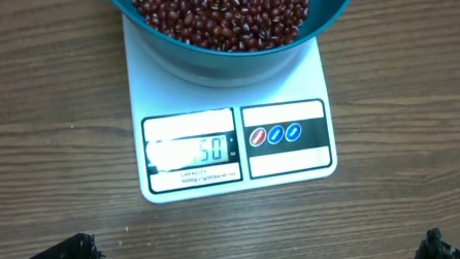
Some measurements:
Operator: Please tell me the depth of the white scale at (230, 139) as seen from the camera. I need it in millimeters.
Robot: The range from the camera to the white scale at (230, 139) is 255 mm.
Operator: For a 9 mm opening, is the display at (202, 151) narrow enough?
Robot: no
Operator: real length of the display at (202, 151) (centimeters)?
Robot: In the real world, the longest dimension of the display at (202, 151) is about 5.7 cm.
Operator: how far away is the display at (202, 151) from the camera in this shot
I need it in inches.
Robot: The camera sees the display at (202, 151) at a depth of 9.8 in.
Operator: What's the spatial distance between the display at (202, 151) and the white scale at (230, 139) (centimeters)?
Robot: Taking depth into account, the display at (202, 151) and the white scale at (230, 139) are 2.2 cm apart.
